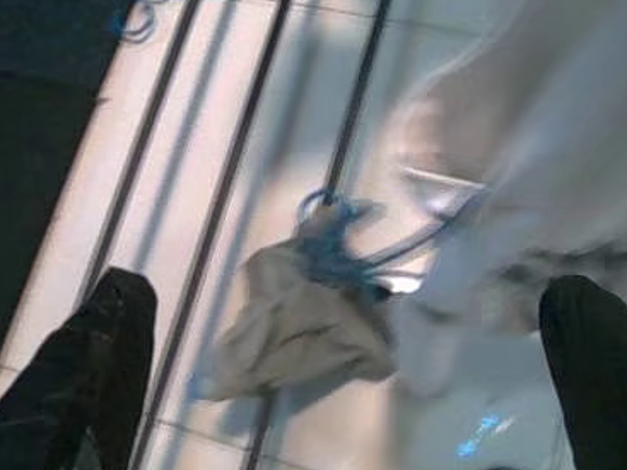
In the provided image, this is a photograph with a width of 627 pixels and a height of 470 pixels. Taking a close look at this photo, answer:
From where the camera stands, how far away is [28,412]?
70mm

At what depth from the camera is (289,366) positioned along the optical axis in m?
0.67

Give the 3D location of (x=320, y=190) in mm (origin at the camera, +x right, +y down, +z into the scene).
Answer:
(7, -49, 762)

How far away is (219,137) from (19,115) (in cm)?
27.6

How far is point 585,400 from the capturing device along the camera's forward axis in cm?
9.2

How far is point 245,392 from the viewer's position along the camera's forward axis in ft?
2.18

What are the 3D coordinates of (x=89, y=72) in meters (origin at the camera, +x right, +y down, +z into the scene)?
(-0.301, -0.219, 0.904)

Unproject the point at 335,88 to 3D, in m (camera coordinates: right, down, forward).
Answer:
(0.027, -0.188, 0.880)

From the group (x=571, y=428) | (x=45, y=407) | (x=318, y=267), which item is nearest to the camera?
(x=45, y=407)

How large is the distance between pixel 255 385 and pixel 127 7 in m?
0.56

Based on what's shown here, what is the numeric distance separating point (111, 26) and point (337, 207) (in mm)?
420

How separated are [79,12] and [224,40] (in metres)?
0.21

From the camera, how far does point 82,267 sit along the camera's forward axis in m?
0.84

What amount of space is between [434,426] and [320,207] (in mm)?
271

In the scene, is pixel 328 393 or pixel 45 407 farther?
pixel 328 393

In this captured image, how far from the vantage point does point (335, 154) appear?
771 mm

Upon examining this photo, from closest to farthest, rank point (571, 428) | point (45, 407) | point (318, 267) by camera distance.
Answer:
point (45, 407), point (571, 428), point (318, 267)

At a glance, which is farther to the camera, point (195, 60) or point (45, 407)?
point (195, 60)

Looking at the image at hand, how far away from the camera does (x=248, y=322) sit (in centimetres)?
70.4

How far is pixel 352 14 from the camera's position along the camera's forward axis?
0.91 m

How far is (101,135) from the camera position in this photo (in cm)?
88.2

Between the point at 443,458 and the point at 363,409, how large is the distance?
0.10 m
